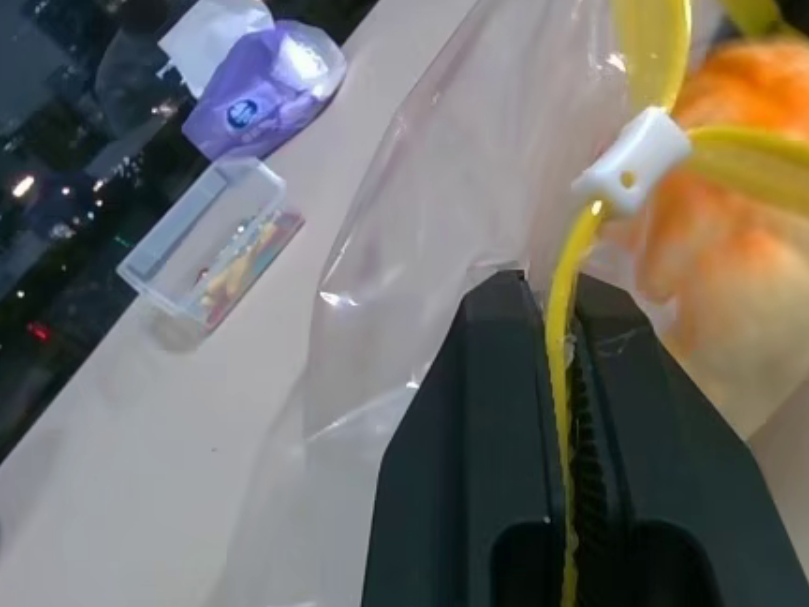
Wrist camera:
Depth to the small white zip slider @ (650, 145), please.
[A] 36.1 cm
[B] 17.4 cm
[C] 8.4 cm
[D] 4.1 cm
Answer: C
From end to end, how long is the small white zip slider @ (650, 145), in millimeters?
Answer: 12 mm
